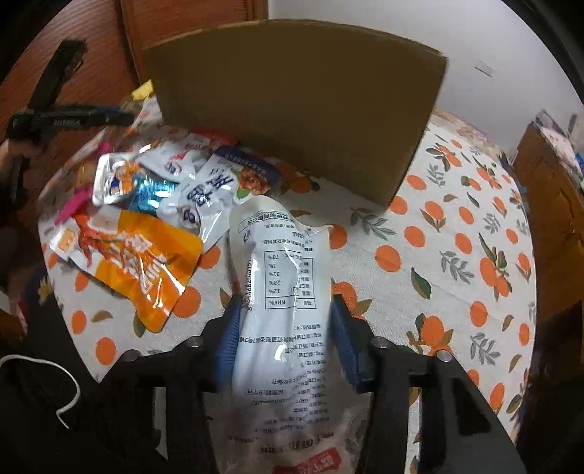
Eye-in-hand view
### Taking depth into account, what's the distance between the blue-and-white pouch at x=215, y=193 and the orange pouch at x=135, y=263?
2.9 inches

### Could you estimate how far the white pouch at x=284, y=277 is from the camera?
4.3 inches

### What's the camera's distance to the blue-and-white pouch at x=215, y=193?
6.0 inches

### which one closer to camera, the spot at x=358, y=303 or the spot at x=111, y=195?
the spot at x=358, y=303

### What's the spatial distance between the spot at x=461, y=193 and the white pouch at x=284, y=277?
8.3 inches

